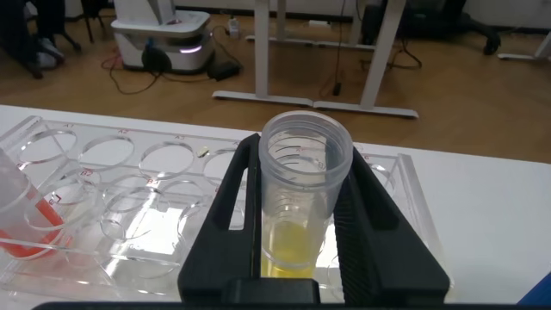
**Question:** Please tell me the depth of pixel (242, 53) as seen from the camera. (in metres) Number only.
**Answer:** 2.15

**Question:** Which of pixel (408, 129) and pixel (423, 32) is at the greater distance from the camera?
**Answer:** pixel (423, 32)

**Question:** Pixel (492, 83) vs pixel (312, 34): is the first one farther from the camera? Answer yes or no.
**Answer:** No

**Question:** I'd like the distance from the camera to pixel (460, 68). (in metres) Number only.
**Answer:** 2.07

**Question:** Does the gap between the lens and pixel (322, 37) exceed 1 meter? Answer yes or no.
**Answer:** Yes

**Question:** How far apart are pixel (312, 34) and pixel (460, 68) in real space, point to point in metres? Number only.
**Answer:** 1.23

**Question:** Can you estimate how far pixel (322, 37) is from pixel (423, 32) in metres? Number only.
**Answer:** 0.91

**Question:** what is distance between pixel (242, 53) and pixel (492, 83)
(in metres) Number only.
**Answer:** 1.79

